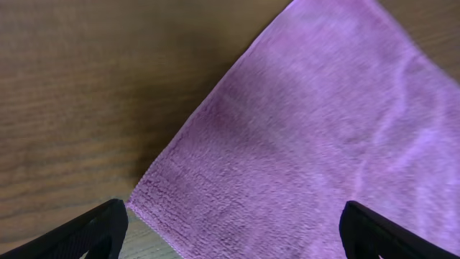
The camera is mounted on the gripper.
- the purple cloth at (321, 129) distance along gripper axis: 13.0 centimeters
- the purple cloth side relative to gripper (left/right): right
